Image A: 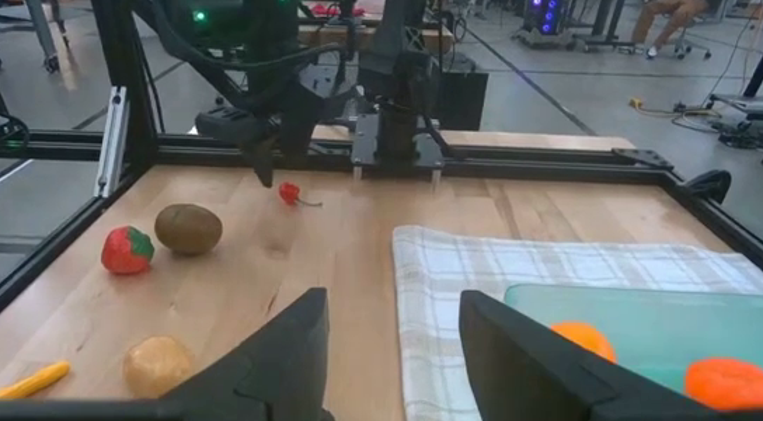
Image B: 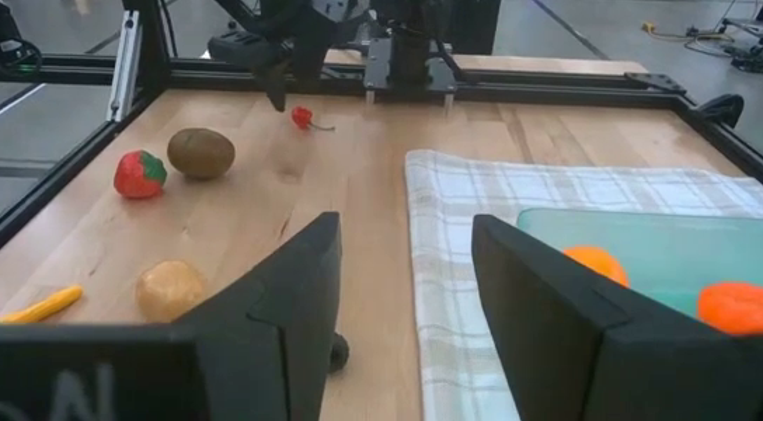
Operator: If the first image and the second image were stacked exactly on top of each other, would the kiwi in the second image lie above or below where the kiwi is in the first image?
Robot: above
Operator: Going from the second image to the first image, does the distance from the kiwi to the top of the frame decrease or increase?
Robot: increase
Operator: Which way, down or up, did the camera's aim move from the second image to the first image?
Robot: up
